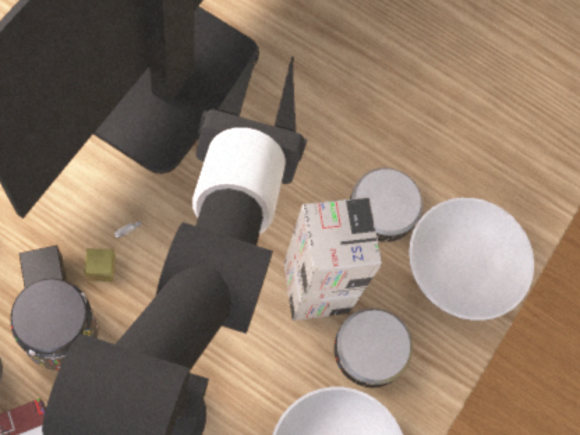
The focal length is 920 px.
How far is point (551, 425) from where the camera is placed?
172.5cm

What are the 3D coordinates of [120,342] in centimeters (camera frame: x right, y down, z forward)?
(-10.4, 7.7, 57.3)

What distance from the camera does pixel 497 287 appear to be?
42.90 inches

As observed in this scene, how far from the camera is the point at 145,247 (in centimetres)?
107.5

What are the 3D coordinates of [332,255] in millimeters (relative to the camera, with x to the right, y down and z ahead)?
(40, 36, 876)

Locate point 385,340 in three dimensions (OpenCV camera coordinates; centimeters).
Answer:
(10.6, 13.6, 103.0)

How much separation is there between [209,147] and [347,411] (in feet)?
1.311

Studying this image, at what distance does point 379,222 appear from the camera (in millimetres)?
1075

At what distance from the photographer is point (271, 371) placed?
1.042m

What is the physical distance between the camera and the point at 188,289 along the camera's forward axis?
61.6 cm

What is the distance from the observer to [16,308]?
94.3cm

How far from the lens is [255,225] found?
2.284 ft

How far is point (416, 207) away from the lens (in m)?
1.086
